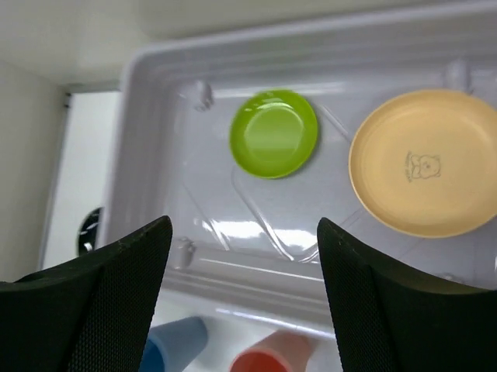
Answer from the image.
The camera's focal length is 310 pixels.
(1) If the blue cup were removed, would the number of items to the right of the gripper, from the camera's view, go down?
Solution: no
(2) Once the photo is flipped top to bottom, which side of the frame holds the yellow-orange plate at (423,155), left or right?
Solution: right
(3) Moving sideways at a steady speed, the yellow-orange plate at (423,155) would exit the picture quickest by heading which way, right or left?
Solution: right
